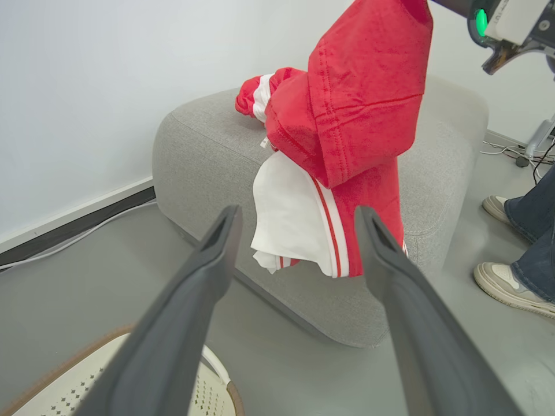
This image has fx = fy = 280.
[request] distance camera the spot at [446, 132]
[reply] about 0.53 m
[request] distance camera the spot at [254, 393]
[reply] about 0.44 m
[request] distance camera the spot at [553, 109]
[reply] about 1.18 m
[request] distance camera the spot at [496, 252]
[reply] about 0.78 m
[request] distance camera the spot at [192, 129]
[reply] about 0.47 m
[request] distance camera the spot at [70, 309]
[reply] about 0.49 m
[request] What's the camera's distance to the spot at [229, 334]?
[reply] about 0.51 m
